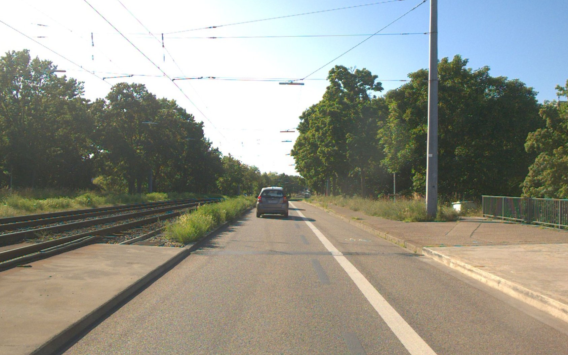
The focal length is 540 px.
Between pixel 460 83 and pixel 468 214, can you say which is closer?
pixel 468 214

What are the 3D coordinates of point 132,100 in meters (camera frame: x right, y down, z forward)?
(-18.42, -8.92, 66.37)

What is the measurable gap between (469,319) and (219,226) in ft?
43.4

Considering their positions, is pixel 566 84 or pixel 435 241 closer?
pixel 435 241

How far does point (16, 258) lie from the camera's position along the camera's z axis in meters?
8.92

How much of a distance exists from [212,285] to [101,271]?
5.83 ft

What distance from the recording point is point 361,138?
142ft

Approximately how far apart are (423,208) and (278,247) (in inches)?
478

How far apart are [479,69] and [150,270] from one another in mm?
31417

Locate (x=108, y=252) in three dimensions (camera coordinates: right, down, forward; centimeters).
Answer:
(-347, 141, 1073)

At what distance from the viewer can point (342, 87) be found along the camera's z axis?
145ft

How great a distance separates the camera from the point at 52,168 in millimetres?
58004

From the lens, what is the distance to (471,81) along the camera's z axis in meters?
35.3

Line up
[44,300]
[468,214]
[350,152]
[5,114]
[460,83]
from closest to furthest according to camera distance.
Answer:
[44,300], [468,214], [460,83], [350,152], [5,114]

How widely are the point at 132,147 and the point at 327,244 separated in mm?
55846

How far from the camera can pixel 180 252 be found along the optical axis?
37.0 feet

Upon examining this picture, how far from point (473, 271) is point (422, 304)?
306cm

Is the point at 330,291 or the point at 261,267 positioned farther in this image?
the point at 261,267

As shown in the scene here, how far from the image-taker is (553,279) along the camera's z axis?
839cm

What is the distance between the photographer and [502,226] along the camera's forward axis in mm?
18878

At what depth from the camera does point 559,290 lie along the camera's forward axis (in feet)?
24.4

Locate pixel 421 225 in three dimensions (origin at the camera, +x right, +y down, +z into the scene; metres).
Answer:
(5.15, 1.72, 20.26)

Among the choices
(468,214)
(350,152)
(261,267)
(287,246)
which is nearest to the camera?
(261,267)
